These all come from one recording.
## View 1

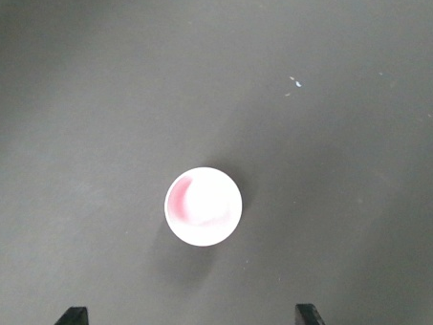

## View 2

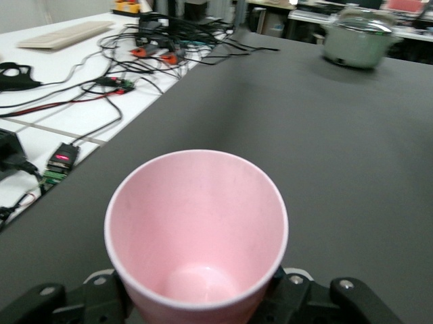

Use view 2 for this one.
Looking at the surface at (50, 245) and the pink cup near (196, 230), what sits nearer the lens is the pink cup near (196, 230).
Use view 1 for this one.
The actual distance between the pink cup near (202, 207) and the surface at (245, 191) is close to 0.070 meters.
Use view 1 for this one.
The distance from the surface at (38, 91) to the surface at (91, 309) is 0.255 meters.
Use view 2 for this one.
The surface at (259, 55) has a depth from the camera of 1.031 meters.
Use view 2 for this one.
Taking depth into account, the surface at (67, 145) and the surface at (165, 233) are 0.375 meters apart.
